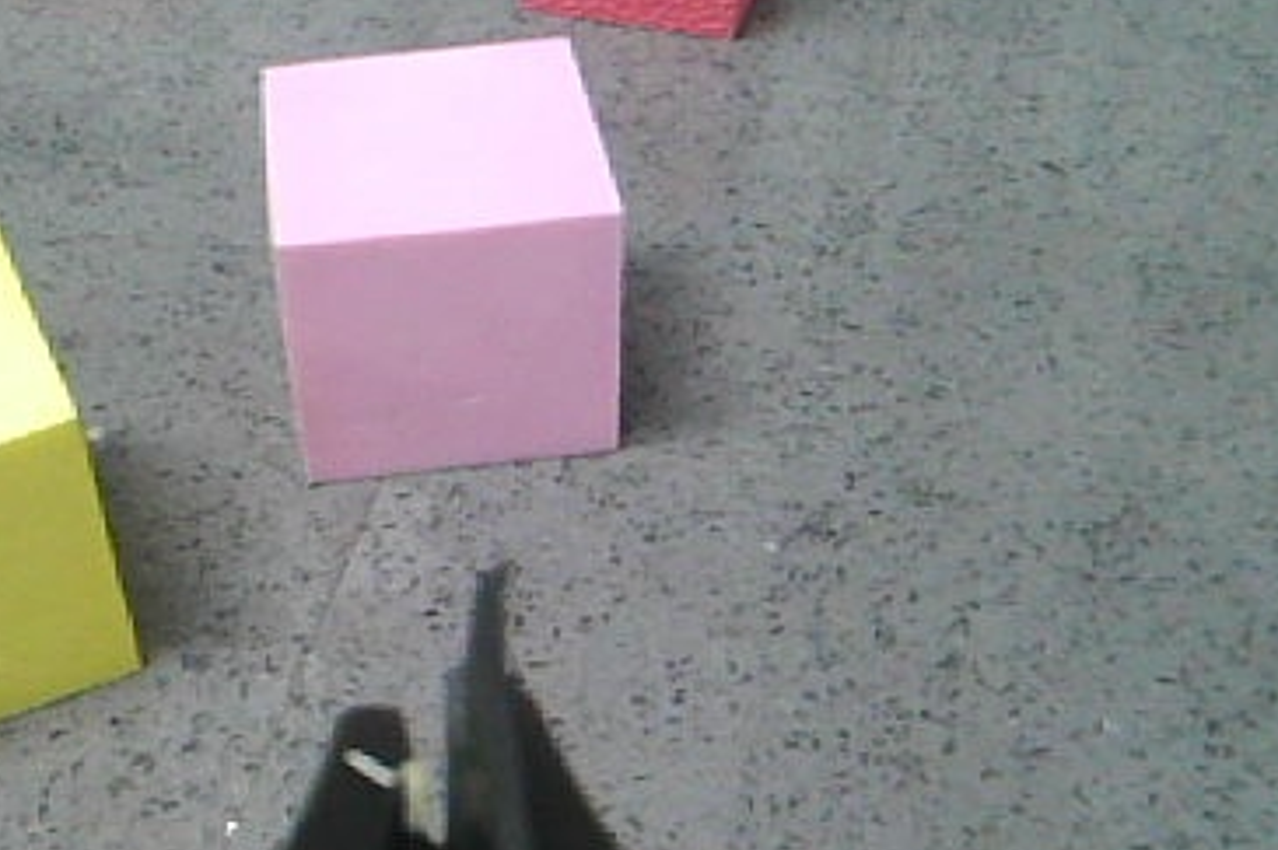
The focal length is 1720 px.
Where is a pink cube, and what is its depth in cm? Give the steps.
Location: (439, 183)
Opposite edges: (428, 53), (472, 464)
Apparent size = sqrt((472 - 428)^2 + (464 - 53)^2) = 413 px
True size: about 8.1 cm
Distance from the camera = focal length * true size / apparent size = 1720 * 8.1 / 413 = 33.7 cm
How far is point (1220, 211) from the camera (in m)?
0.39
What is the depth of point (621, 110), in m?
0.43
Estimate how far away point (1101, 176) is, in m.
0.40
